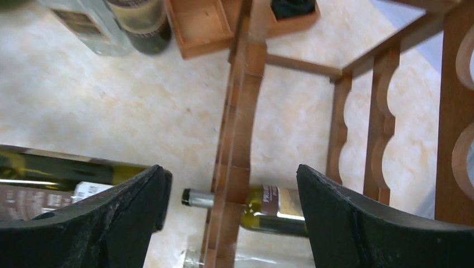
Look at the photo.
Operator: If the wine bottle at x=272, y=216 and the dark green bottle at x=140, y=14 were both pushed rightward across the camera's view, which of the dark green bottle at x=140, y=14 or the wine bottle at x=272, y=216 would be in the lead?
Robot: the wine bottle
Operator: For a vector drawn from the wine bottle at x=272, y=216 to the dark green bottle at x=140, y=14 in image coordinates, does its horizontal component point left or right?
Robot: left
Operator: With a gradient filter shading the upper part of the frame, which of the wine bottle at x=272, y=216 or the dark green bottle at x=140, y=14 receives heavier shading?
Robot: the dark green bottle
